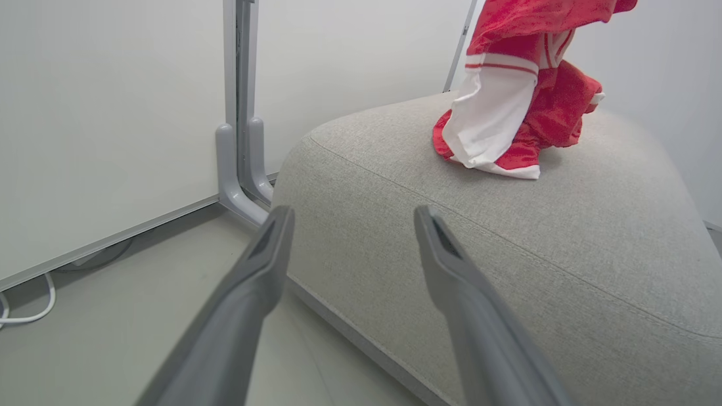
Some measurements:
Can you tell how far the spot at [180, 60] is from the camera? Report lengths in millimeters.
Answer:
Its depth is about 525 mm.
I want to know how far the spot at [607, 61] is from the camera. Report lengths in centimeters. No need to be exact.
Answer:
106 cm from the camera.
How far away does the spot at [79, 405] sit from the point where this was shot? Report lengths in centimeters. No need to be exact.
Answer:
It's roughly 42 cm from the lens.
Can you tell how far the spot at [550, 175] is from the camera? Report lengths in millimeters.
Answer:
It's 383 mm away.
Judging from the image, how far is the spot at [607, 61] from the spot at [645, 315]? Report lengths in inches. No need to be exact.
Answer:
About 46 in, straight-line.
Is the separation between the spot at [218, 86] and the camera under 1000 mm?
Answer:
yep
